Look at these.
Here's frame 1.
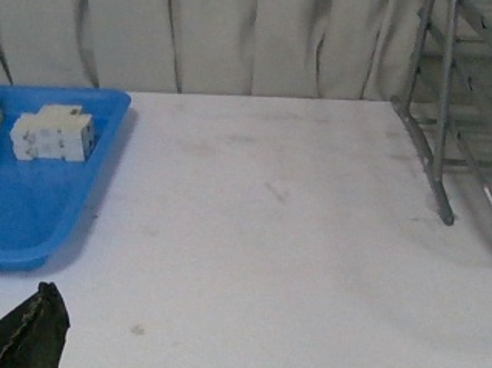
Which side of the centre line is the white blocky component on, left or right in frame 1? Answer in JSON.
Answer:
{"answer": "left"}
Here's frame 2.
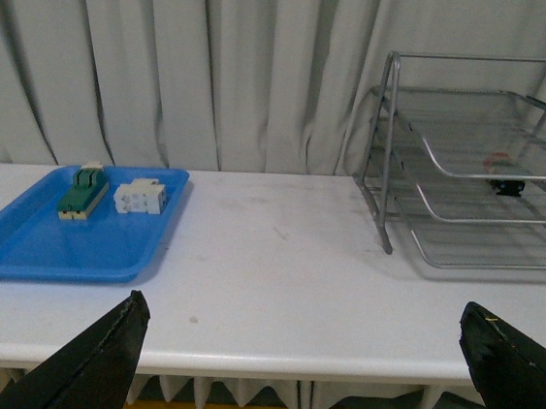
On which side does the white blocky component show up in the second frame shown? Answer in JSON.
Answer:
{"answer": "left"}
